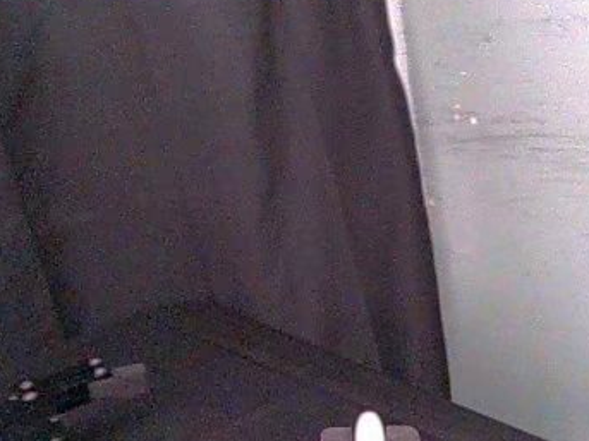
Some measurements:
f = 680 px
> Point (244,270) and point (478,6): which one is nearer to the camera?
Closer: point (478,6)
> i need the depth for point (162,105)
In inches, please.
It's roughly 32.6 in from the lens.
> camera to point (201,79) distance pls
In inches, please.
It's about 32.9 in away.
